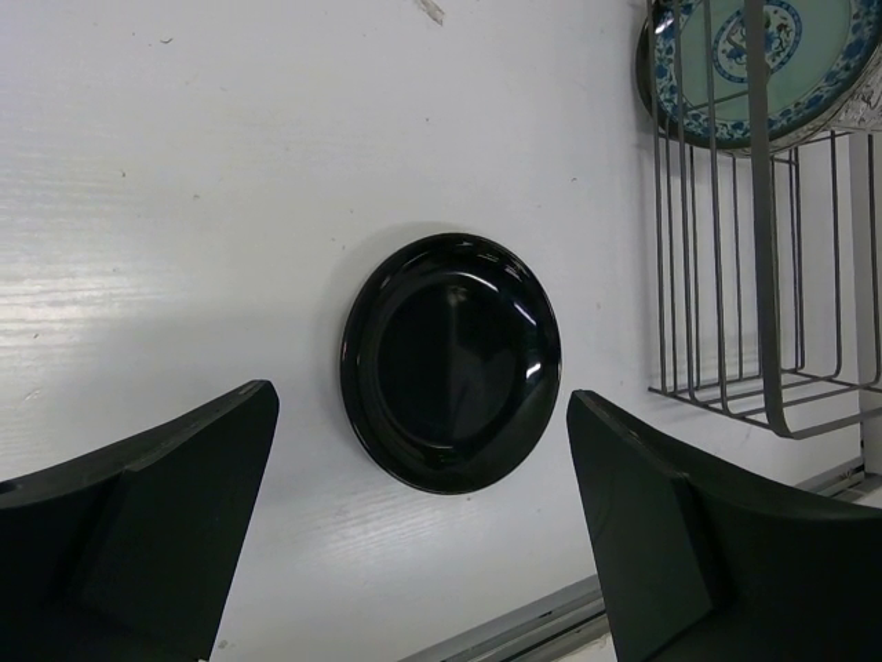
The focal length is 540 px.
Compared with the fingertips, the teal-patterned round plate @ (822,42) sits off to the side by 24.8 cm right.
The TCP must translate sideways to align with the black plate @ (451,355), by 1.1 cm right.
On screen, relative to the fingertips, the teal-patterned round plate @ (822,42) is higher.
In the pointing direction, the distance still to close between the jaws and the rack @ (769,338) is 11.8 cm.
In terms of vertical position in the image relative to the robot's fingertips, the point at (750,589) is further down.
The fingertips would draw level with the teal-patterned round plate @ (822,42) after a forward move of 28.4 cm.
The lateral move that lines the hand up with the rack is 19.8 cm right.
